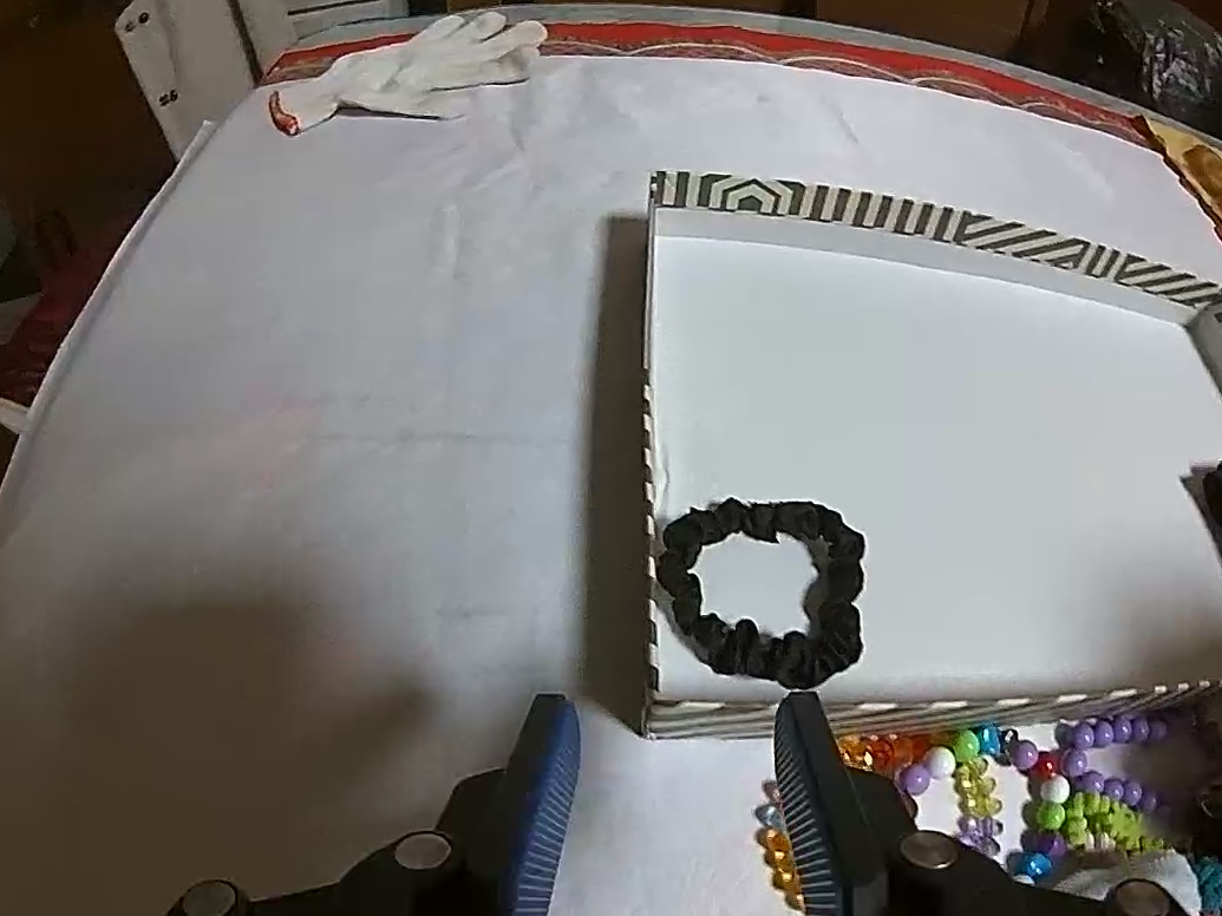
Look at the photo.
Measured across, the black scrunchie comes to 6.0 cm.
